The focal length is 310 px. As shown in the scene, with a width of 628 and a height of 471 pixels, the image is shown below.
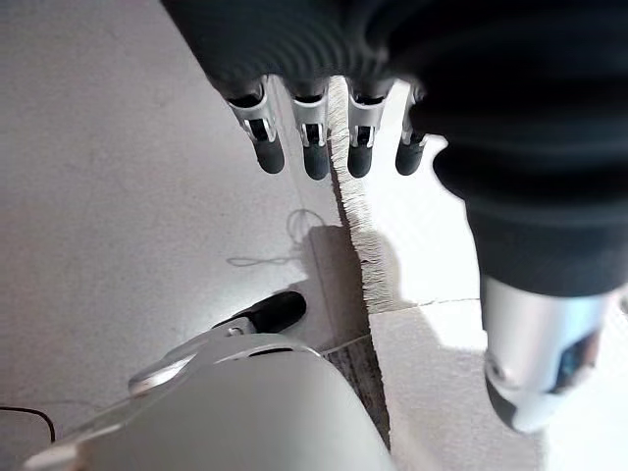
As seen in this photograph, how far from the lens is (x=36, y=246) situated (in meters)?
0.611

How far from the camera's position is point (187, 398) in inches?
6.86

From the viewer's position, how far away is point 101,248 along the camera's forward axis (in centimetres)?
61.9

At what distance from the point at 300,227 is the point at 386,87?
51.7 centimetres

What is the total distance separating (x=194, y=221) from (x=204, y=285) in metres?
0.133

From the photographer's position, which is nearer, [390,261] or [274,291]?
[390,261]

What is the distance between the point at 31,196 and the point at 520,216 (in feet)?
2.772

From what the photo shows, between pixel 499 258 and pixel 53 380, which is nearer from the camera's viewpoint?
pixel 499 258

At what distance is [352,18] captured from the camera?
0.199 ft

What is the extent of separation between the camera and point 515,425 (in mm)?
121

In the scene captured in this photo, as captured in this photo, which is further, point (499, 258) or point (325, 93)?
point (325, 93)

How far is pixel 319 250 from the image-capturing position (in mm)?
643

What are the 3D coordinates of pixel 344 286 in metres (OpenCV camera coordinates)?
(0.050, 0.069, 0.643)

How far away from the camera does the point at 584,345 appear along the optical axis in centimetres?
8.6

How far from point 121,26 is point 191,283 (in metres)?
0.570

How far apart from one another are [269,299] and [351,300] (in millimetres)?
170

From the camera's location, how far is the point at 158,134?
25.27 inches

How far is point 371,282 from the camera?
404 mm

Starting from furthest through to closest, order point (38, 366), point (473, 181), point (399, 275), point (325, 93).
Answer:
point (38, 366) > point (399, 275) > point (325, 93) > point (473, 181)

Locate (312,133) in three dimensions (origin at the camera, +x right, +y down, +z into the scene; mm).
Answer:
(-5, -65, 167)

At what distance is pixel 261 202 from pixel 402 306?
38.3 cm

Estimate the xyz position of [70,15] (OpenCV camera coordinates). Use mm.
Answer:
(-538, -511, 649)

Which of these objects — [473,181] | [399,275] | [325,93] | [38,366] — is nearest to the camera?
[473,181]
